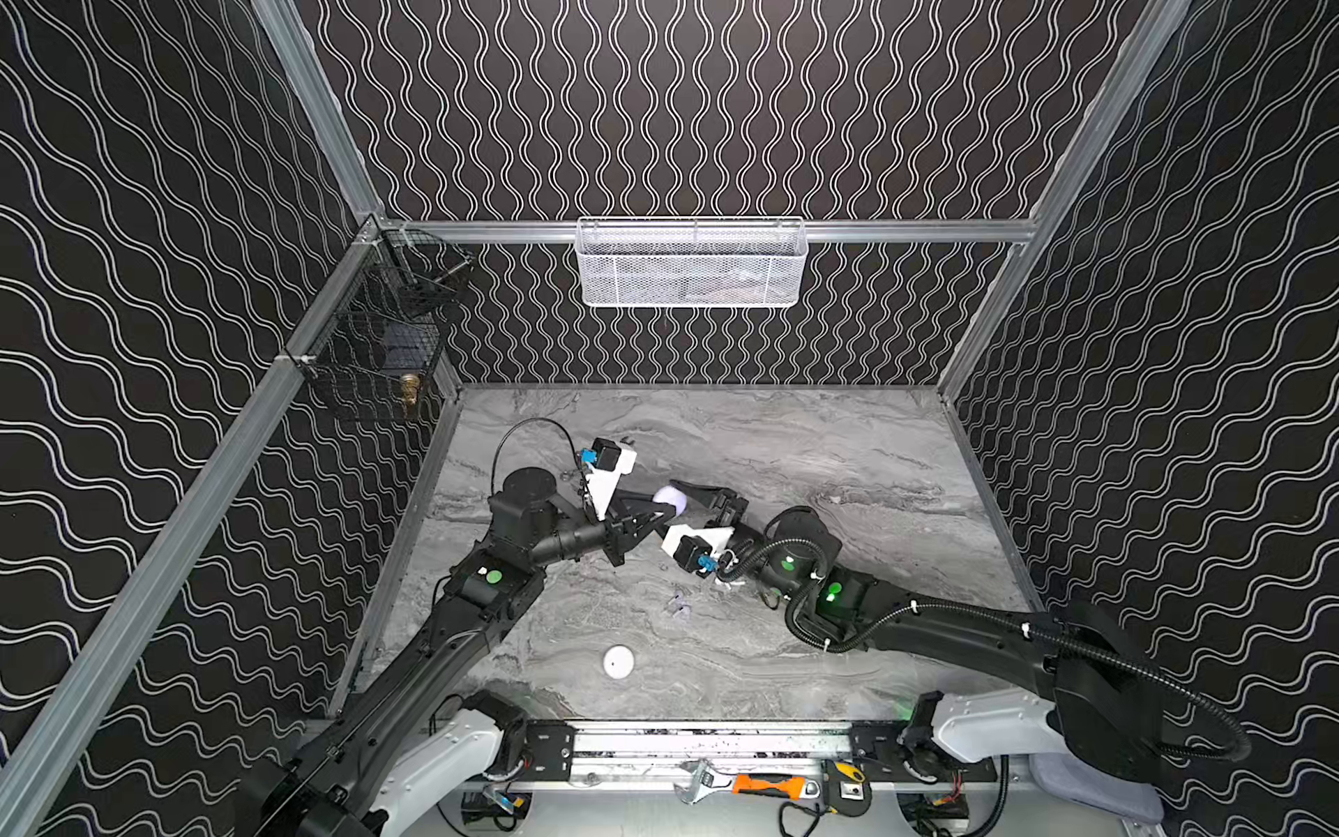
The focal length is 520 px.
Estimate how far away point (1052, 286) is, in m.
0.933
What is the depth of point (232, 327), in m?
0.632
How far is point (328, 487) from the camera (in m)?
0.833
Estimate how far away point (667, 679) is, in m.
0.832
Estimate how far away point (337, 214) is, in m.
0.864
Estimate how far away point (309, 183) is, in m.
0.789
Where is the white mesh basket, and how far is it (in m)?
(736, 268), 0.965 m
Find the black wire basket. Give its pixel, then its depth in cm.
(380, 340), 93.1 cm
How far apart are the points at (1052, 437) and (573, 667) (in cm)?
90.9
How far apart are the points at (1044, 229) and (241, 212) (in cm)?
123.5
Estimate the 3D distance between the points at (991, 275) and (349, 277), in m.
1.168
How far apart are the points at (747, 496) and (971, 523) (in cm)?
43.5
